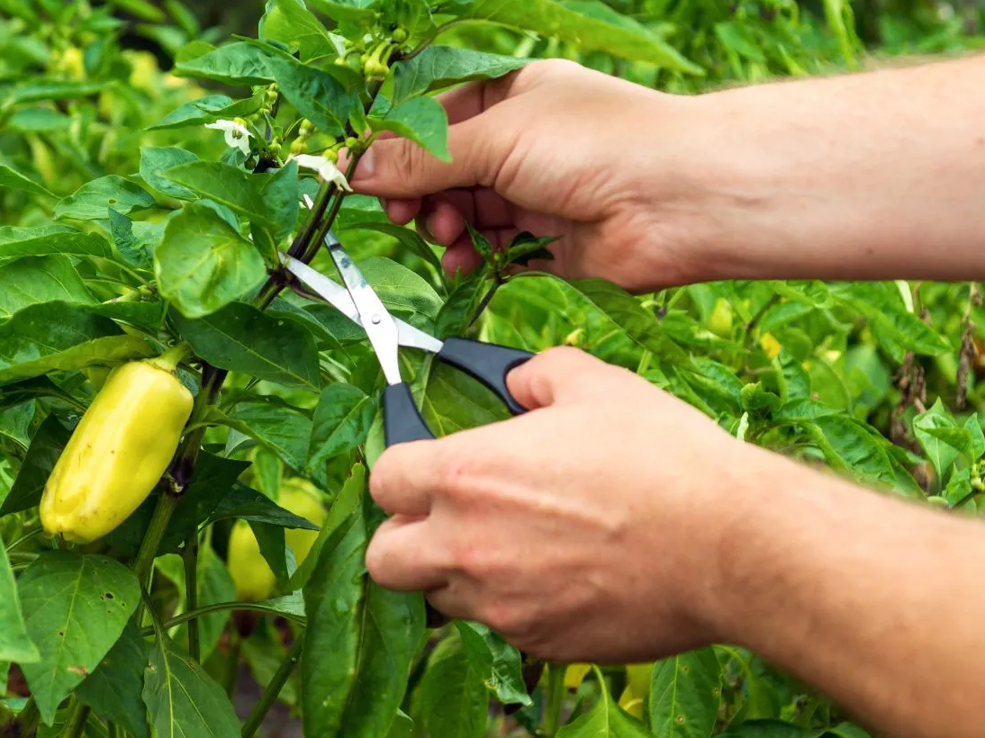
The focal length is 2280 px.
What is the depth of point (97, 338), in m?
0.808
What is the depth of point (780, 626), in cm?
71.2
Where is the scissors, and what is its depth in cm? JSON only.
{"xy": [399, 336], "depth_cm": 82.8}
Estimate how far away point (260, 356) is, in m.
0.802
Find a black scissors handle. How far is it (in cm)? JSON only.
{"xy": [468, 363], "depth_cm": 81.7}
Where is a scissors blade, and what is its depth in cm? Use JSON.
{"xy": [348, 304], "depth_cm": 83.2}
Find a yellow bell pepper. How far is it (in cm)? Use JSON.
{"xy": [117, 449], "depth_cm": 79.0}
